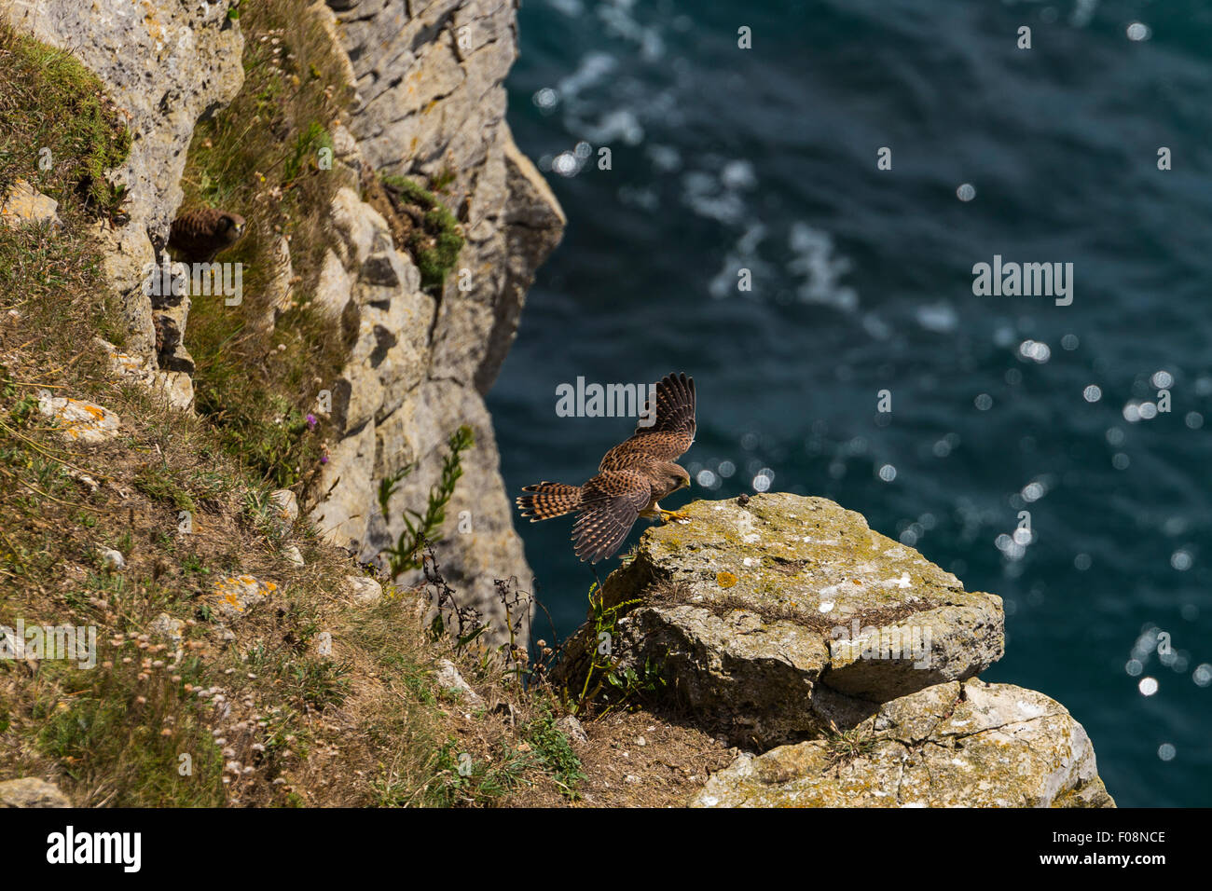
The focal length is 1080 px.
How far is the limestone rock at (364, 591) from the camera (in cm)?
761.7
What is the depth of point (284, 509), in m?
7.984
